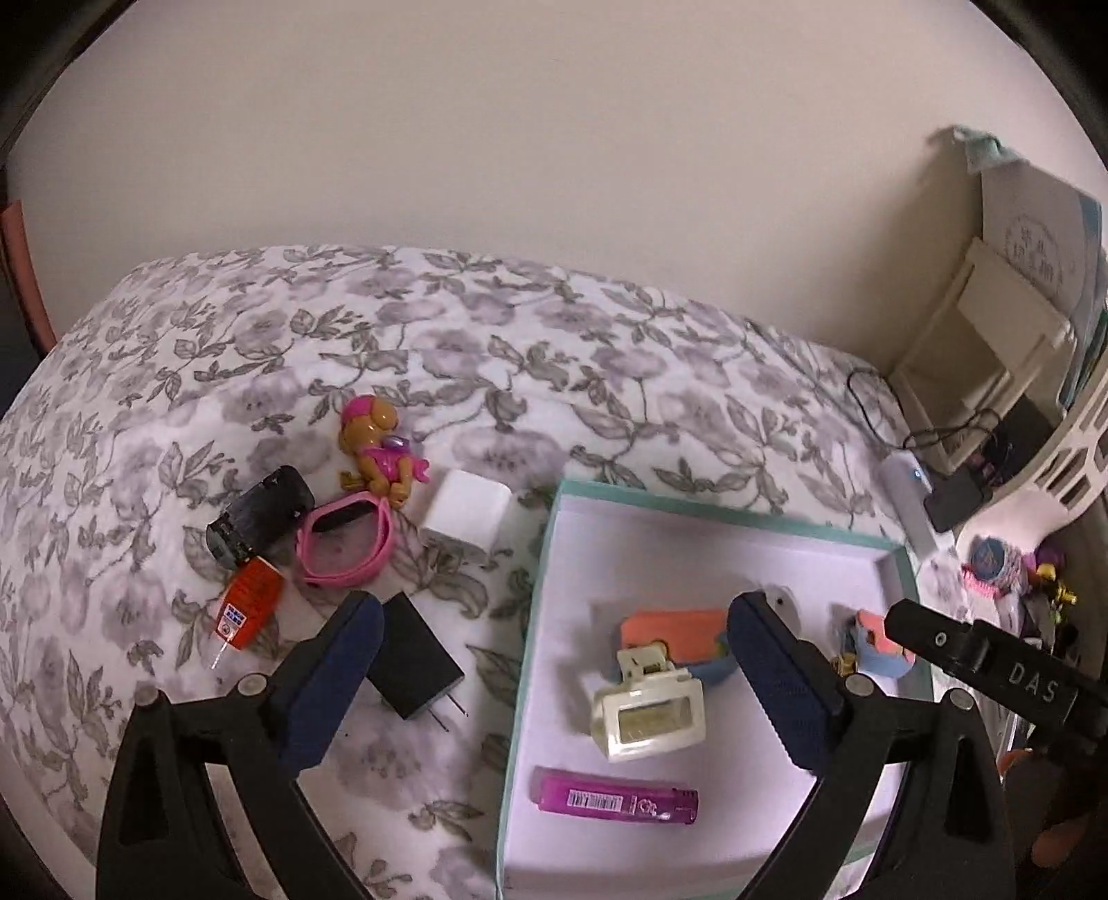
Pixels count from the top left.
Query: Taking the camera as the origin, where is the white charger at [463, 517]? Express it as x, y, z in mm along x right, y up, z backward.
Result: (-49, -23, -229)
Query: If the camera's axes are x right, y up, z backward, what are the coordinates of the pup figurine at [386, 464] relative to the camera, in mm?
Result: (-101, 7, -245)
